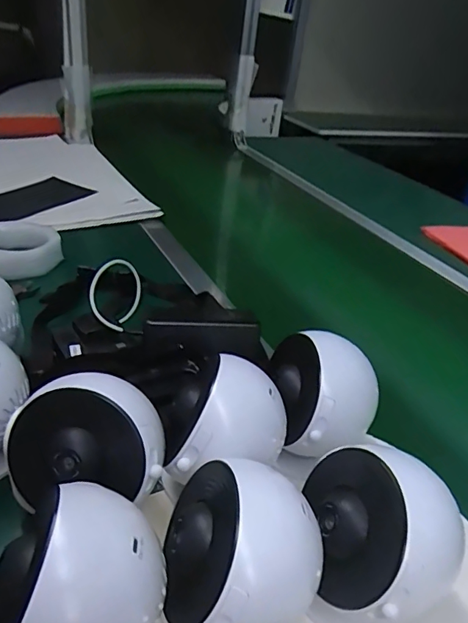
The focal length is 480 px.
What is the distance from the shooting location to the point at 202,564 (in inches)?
9.84

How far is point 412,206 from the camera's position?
1.491m

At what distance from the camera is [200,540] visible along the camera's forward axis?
0.262 metres

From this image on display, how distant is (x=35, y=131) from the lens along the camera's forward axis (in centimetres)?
130.0

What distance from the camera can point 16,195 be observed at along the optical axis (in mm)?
970

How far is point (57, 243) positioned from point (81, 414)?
1.567ft

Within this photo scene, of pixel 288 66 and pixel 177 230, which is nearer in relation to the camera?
pixel 177 230

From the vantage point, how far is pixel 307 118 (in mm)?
2201

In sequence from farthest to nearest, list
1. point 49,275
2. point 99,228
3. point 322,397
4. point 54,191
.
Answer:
point 54,191
point 99,228
point 49,275
point 322,397

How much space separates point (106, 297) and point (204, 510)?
42.1cm

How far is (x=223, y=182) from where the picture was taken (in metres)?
1.582

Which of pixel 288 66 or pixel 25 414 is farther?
pixel 288 66

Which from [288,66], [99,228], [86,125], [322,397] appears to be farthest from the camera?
[288,66]

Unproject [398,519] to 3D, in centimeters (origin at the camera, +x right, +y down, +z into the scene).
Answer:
(9.5, 12.1, 26.8)

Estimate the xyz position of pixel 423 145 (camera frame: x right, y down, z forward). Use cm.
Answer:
(75.3, -64.9, 200.9)

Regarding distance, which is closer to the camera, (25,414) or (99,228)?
(25,414)

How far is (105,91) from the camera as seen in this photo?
1907 mm

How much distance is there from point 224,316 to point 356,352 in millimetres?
174

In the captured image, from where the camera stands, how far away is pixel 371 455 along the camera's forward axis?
0.303 m

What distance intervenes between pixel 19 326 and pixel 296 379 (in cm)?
27.8

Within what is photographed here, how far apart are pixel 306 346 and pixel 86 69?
1.062 m

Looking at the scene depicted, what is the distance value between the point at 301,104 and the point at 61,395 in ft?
6.897

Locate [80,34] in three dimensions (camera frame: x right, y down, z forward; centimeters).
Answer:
(-32.9, -58.8, 109.3)
